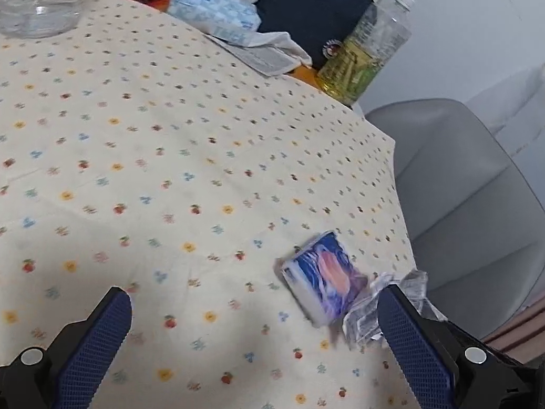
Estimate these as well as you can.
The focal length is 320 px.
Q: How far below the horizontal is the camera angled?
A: 39°
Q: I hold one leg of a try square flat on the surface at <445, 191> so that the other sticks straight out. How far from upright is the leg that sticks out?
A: 68°
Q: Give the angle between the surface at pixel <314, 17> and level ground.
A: 86°
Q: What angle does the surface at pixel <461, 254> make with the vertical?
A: 17°
